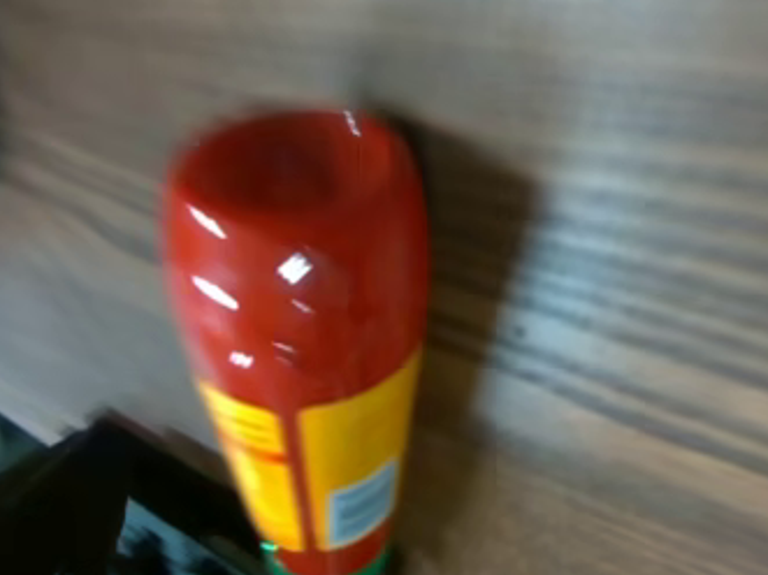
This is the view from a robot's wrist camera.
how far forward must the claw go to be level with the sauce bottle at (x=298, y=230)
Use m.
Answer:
about 0.067m
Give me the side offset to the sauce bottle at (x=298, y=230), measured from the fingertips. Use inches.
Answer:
left 1.6in
